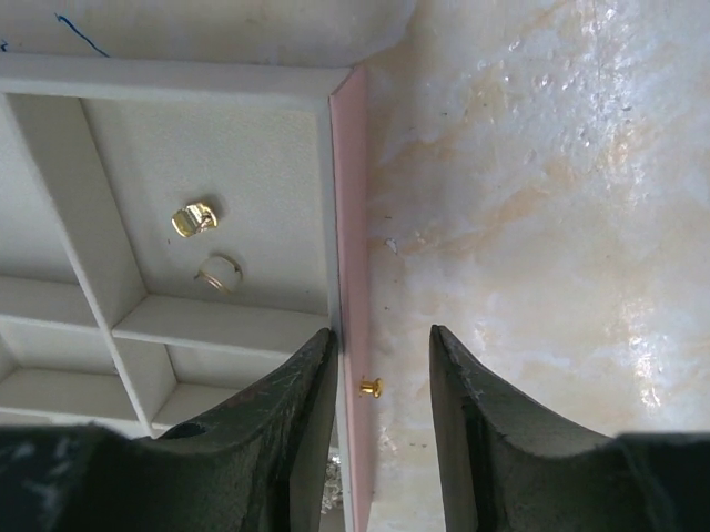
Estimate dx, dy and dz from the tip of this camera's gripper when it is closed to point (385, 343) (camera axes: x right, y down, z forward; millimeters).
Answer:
(3, 9, 38)

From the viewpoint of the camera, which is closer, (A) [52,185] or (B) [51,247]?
(A) [52,185]

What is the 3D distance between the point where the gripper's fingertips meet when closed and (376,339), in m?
0.04

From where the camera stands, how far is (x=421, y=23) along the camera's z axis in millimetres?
121

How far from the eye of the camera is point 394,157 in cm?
14.3

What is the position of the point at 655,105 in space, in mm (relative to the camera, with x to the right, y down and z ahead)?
(79, -42, 120)

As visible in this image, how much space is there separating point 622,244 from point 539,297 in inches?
1.26

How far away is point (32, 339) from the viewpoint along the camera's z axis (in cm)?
21.3

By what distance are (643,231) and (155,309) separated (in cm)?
16.8

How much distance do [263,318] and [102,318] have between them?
5.2cm

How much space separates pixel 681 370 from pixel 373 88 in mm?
150

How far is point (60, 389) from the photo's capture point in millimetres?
212

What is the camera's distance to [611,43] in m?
0.11

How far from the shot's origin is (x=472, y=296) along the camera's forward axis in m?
0.17

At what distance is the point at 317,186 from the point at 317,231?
16 millimetres

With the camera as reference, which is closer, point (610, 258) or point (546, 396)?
point (610, 258)

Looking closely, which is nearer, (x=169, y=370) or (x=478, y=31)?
(x=478, y=31)

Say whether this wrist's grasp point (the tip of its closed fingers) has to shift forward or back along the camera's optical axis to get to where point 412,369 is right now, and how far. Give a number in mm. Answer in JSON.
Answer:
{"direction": "forward", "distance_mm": 44}

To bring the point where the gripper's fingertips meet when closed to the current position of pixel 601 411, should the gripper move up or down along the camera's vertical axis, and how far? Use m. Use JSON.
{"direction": "down", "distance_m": 0.038}

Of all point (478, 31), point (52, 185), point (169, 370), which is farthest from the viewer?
point (169, 370)

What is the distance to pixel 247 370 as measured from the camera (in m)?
0.20

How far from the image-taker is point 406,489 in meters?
0.24

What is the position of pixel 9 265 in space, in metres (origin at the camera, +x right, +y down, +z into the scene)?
(-0.132, 0.000, 0.194)

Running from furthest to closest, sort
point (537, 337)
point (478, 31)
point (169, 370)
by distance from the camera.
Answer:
point (169, 370) → point (537, 337) → point (478, 31)

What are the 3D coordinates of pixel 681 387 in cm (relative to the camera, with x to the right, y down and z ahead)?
(12.5, 4.6, 17.1)

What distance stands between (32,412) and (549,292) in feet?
0.69

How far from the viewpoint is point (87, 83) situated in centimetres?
12.0
